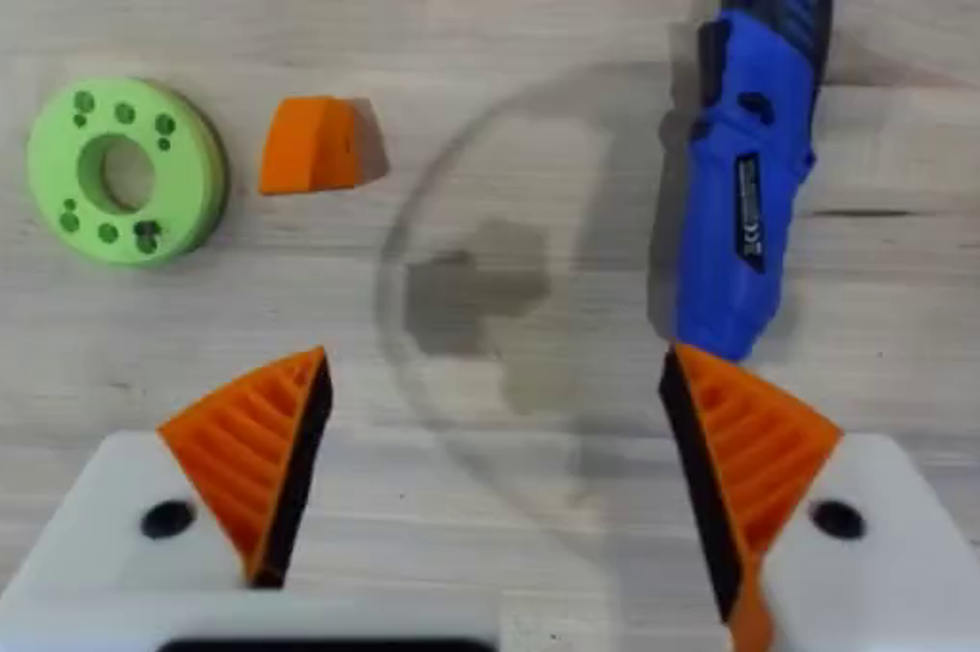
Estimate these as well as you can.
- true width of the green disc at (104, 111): 9.2 centimetres
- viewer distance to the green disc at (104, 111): 32.3 centimetres
